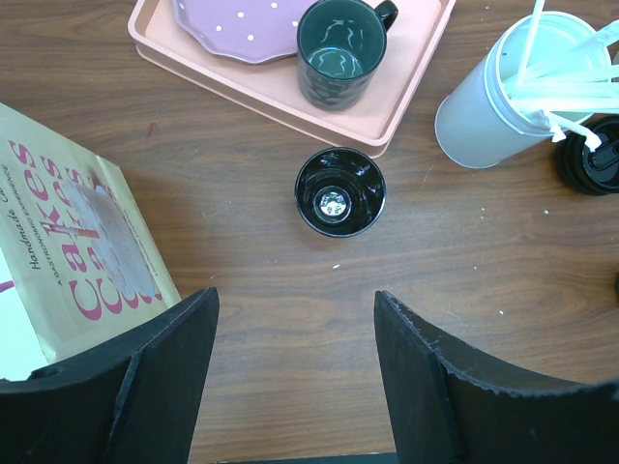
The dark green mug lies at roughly 16.2 in from the camera.
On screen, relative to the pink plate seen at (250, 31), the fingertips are lower.
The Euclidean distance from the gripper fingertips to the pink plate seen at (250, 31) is 16.0 in.
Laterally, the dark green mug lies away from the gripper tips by 1.6 in right.
